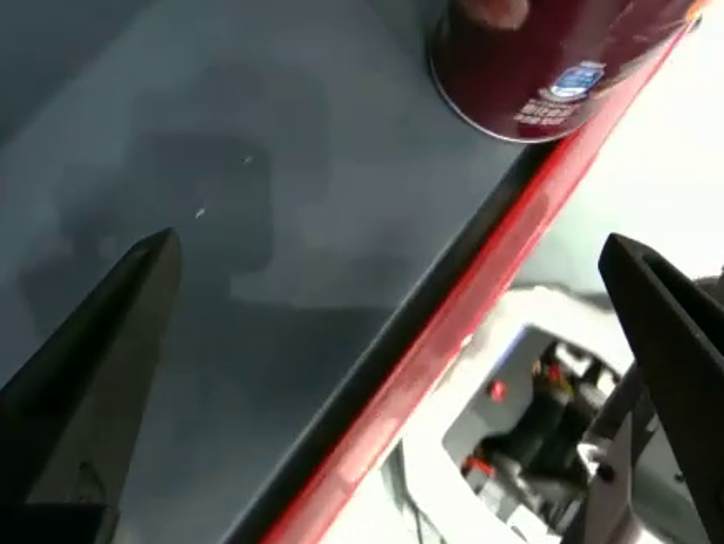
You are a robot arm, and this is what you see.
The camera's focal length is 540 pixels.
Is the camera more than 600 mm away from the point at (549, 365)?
yes
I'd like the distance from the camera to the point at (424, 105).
From the lens, the point at (424, 105) is about 19.1 cm away.
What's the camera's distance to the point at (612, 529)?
The point at (612, 529) appears at a camera distance of 29.9 cm.
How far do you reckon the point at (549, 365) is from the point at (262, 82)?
The straight-line distance between the point at (549, 365) and the point at (262, 82) is 86.6 cm.
